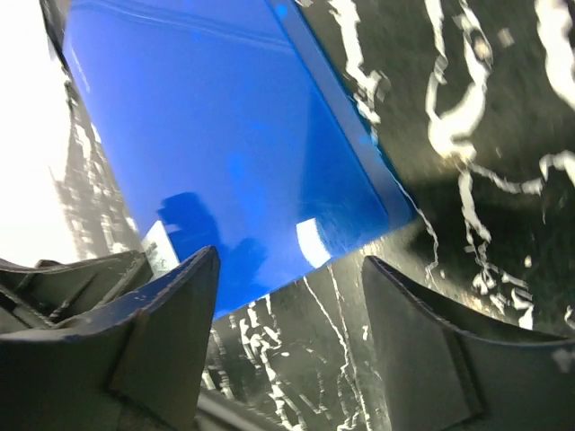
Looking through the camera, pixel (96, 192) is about 17 inches away.
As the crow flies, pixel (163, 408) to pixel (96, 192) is 17 inches.
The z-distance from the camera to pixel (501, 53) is 4 inches.
